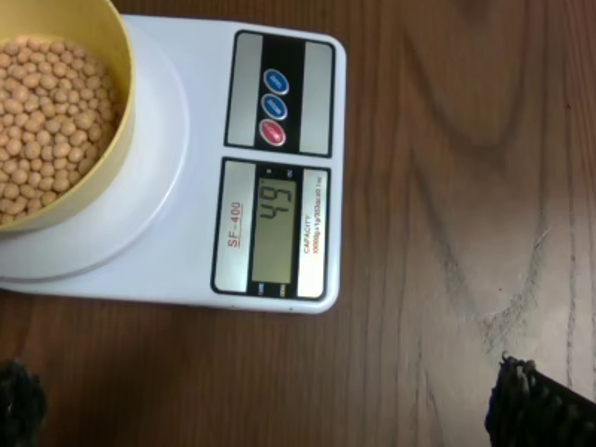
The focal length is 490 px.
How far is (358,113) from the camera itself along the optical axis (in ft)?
0.908

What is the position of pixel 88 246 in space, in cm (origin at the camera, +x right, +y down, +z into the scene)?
(-9.5, 1.0, 21.4)

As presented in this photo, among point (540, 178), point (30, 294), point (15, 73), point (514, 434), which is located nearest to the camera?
point (514, 434)

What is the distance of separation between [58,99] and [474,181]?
0.216 m

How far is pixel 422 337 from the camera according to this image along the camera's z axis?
0.820ft

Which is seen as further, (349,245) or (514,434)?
(349,245)

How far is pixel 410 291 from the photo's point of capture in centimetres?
25.5

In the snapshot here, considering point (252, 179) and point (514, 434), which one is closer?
point (514, 434)

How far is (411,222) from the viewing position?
0.865 ft

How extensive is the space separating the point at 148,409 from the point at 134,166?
11.9 centimetres

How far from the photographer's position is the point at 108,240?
0.710 feet

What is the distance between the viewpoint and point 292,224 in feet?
0.792

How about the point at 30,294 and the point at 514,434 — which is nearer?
the point at 514,434

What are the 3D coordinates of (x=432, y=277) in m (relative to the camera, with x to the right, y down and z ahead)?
(0.070, 0.028, 0.257)

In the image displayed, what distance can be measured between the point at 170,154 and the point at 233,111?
4.2cm

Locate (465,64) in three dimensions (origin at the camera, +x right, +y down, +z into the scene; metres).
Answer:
(0.098, -0.093, 0.288)

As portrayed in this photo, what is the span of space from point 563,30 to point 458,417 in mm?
233

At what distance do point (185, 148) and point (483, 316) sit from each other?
0.571ft

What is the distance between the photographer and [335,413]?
0.783 ft

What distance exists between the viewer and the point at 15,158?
20.8 cm

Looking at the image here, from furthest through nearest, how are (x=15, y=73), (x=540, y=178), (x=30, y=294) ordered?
1. (x=540, y=178)
2. (x=30, y=294)
3. (x=15, y=73)

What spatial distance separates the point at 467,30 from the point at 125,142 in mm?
213

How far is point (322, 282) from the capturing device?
23.7 cm
